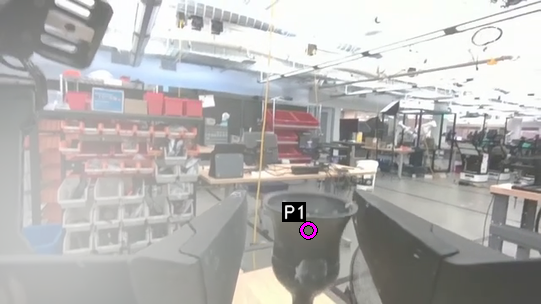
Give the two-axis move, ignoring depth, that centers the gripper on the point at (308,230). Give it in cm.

right 0.4cm, down 1.1cm

